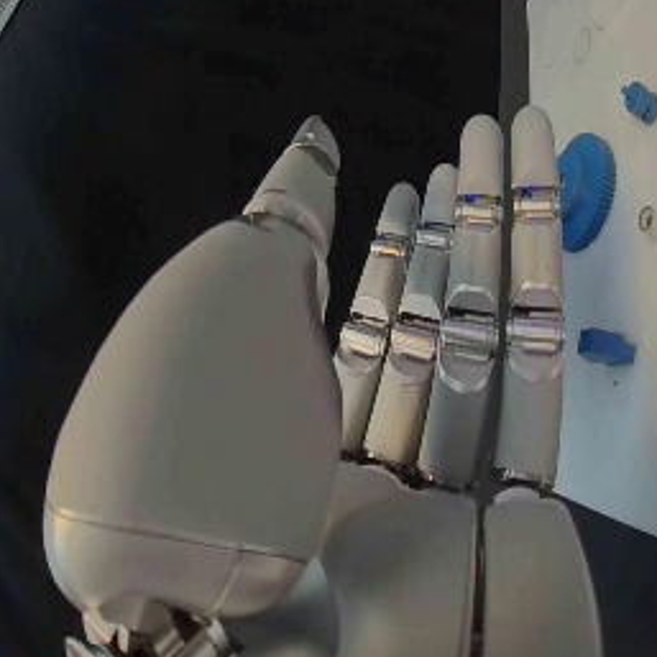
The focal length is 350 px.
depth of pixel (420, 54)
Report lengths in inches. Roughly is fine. 28 inches
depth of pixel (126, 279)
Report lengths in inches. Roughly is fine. 27 inches
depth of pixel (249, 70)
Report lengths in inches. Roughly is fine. 28 inches
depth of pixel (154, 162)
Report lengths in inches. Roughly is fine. 28 inches
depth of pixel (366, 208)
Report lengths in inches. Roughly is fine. 28 inches
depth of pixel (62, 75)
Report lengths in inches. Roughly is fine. 27 inches
